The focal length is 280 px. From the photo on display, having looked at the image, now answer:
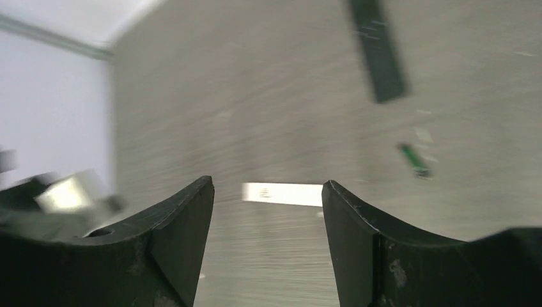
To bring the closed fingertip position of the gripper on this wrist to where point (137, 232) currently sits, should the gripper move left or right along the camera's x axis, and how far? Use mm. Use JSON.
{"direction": "left", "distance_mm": 34}

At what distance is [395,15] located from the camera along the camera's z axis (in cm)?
32.1

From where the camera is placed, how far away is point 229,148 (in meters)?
0.466

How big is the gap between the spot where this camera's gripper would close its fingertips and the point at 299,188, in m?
0.238

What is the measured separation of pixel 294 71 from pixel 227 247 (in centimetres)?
29.7

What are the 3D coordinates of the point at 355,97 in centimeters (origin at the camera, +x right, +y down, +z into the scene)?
(10.4, -7.1, 34.4)

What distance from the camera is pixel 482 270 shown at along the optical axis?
4.2 centimetres

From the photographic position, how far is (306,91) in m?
0.385

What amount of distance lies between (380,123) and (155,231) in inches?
11.79

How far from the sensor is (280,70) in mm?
414

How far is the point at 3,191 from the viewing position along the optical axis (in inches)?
10.58

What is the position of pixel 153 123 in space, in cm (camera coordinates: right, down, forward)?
(-26.0, -6.7, 60.2)

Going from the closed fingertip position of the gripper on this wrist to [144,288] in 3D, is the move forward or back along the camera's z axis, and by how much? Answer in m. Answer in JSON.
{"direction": "back", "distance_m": 0.079}

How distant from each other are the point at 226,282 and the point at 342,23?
16.77 inches

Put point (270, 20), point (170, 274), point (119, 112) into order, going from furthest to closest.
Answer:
1. point (119, 112)
2. point (270, 20)
3. point (170, 274)

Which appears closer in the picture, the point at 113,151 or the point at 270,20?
the point at 270,20

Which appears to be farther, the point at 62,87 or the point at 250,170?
the point at 62,87

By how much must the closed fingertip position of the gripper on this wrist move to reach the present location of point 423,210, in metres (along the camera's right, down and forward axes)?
(0.164, 0.043, 0.144)

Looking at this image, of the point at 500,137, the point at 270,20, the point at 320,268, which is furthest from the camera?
the point at 270,20

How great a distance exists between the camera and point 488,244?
41 millimetres

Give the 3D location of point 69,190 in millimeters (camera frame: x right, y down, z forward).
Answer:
(-173, 31, 234)

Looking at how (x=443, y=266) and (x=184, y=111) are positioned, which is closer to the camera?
(x=443, y=266)

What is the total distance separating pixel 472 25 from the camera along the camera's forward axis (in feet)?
0.909

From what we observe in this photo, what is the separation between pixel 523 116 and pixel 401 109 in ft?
0.347

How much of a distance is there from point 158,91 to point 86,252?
613mm

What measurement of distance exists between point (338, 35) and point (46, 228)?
1.233ft

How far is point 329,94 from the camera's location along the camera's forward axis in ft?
1.198
